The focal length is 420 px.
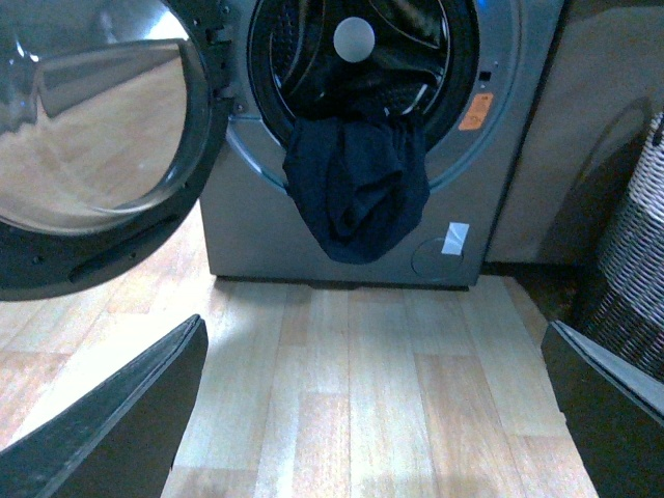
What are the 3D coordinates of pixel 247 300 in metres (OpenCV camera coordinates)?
(-0.188, 0.102, 0.922)

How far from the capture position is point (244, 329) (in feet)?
2.809

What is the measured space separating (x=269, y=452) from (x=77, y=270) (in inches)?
15.39

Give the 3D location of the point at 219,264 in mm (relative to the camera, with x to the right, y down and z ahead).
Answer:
(-260, 22, 957)

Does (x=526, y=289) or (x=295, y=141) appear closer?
(x=295, y=141)

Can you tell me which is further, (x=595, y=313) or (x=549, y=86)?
(x=595, y=313)

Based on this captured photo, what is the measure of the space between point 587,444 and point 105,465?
91 mm

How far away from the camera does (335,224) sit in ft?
2.632

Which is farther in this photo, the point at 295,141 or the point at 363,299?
the point at 363,299

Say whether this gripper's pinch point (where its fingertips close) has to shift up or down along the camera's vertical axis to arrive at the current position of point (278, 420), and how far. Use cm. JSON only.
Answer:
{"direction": "down", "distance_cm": 26.1}

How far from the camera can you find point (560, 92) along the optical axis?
0.720 m

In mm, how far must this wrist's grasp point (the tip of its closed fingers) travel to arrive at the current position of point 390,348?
765

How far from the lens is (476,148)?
31.08 inches

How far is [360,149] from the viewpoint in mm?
729

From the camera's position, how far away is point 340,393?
747mm

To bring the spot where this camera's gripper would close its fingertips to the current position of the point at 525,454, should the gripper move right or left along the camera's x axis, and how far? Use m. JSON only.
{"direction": "right", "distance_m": 0.302}

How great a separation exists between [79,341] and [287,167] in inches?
21.17

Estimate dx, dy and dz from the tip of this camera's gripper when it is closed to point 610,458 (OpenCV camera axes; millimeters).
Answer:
(44, 21, -23)

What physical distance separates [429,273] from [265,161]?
46.0 centimetres

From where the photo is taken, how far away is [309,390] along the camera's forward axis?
75.0 centimetres

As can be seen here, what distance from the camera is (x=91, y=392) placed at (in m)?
0.073

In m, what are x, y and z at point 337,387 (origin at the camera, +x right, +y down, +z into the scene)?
(0.010, 0.243, 0.757)

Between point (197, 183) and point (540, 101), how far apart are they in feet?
2.071

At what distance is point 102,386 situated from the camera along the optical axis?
0.075 m

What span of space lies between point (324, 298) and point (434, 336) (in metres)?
0.255
